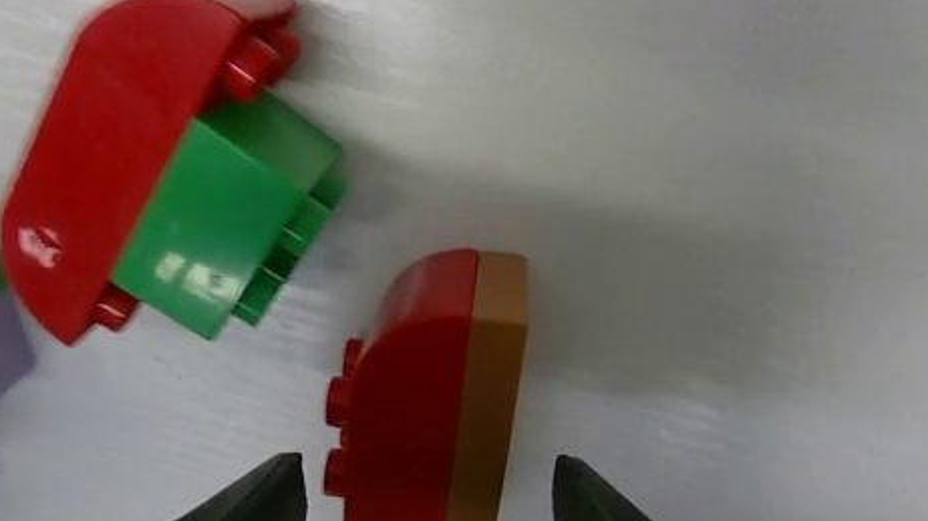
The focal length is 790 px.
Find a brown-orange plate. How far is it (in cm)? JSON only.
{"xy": [484, 425], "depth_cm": 13.5}
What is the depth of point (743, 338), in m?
0.16
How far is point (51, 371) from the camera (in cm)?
17.2
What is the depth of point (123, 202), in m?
0.12
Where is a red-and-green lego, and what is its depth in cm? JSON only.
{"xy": [168, 220], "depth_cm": 12.1}
